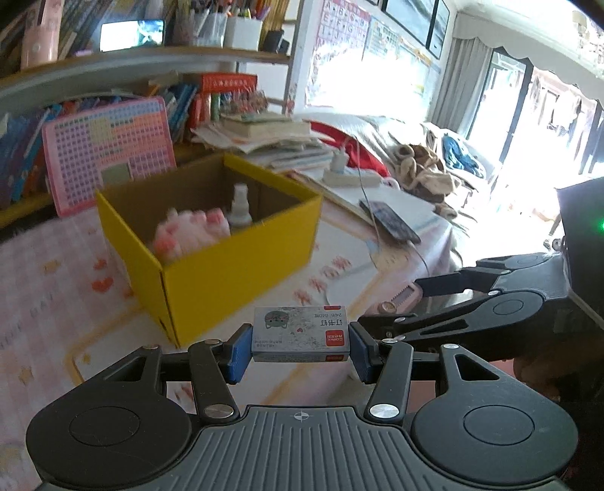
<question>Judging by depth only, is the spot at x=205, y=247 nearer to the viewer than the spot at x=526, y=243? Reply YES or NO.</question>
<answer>YES.</answer>
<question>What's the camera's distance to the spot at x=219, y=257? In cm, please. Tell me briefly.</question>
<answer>That's 26.2 cm.</answer>
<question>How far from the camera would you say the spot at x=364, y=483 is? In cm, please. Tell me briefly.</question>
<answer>Looks like 3.8 cm.</answer>
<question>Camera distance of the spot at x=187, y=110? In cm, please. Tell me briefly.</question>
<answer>Approximately 65.5 cm.</answer>
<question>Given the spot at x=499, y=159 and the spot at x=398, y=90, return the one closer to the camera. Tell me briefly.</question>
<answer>Should be the spot at x=398, y=90.</answer>
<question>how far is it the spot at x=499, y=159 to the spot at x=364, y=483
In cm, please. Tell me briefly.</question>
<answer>It's about 413.5 cm.</answer>
